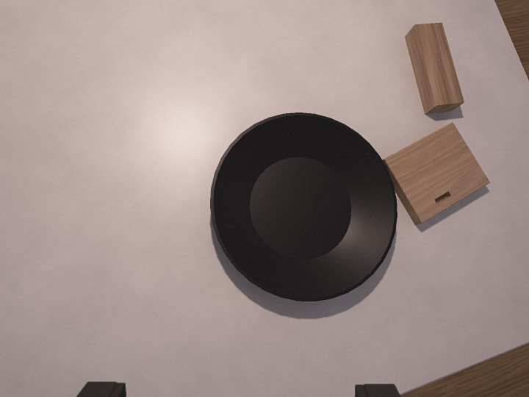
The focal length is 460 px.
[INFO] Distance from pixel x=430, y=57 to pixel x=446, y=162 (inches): 4.5
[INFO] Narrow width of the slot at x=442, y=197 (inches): 0.2
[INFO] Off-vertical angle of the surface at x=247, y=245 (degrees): 59
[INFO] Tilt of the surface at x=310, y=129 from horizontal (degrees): 33
